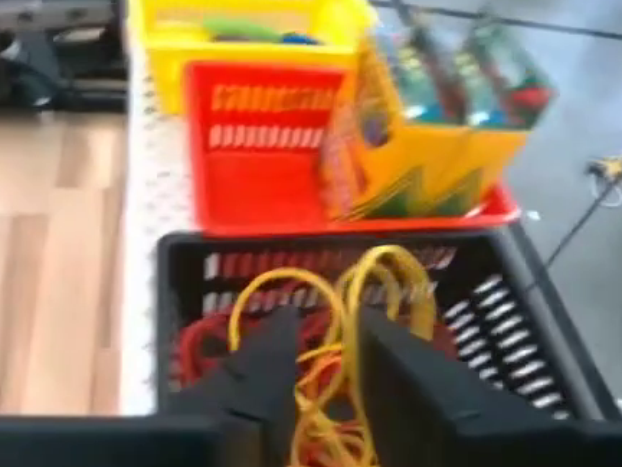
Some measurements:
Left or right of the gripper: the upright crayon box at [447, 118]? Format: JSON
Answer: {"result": "right"}
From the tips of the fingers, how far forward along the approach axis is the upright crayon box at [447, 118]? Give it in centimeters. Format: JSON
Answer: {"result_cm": 9.3}
